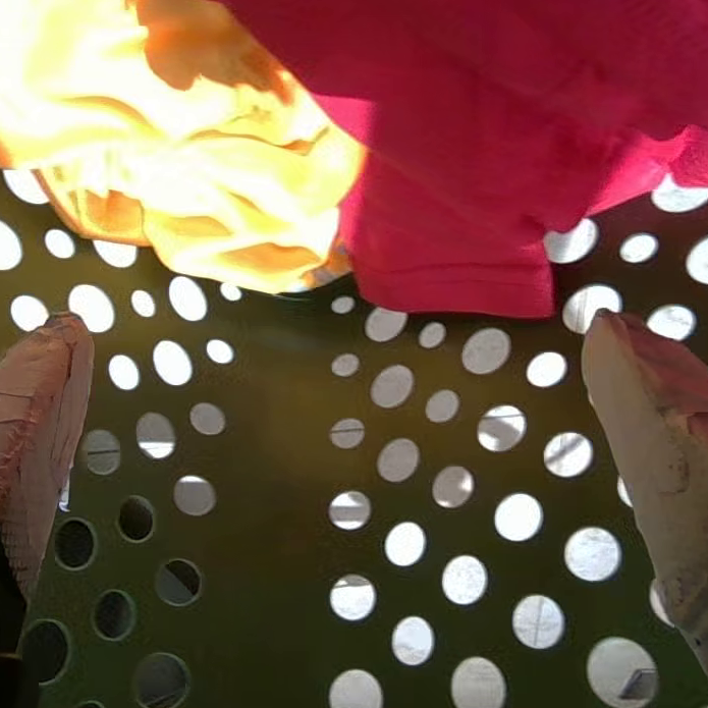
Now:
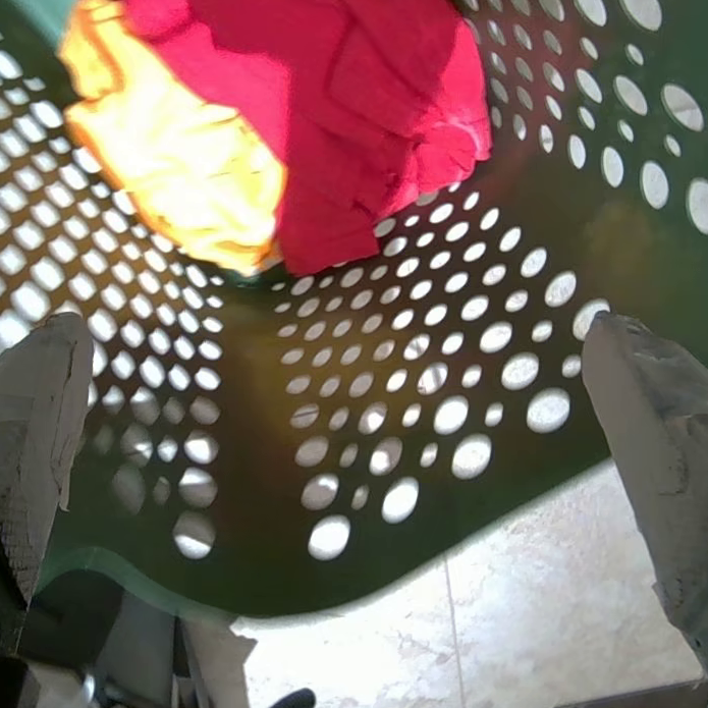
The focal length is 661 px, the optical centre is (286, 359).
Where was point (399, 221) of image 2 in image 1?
[612, 225]
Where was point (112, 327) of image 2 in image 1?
out of view
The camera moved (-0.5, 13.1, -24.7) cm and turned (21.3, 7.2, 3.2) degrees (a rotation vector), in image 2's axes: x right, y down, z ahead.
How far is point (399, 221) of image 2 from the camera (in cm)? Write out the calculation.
In image 1: (612, 225)
Lens distortion: small
Corrected for the turn = (612, 225) rotated by (-21.3, -7.2, -3.2) degrees = (510, 460)
Shift in y = 460 - 221 = 239 px
Pixels from centre = 460 - 359 = 101 px
Depth = (focal length * move down - pixels from centre * move ahead) / shift = (661 * 13.1 - 101 * (-24.7)) / 239 = (8659.1 - (-2494.7)) / 239 = 11153.8 / 239 = 46.7 cm
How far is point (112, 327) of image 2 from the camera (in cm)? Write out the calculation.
In image 1: out of view, so can't triangulate
Estimated depth ≈ 36.4 cm
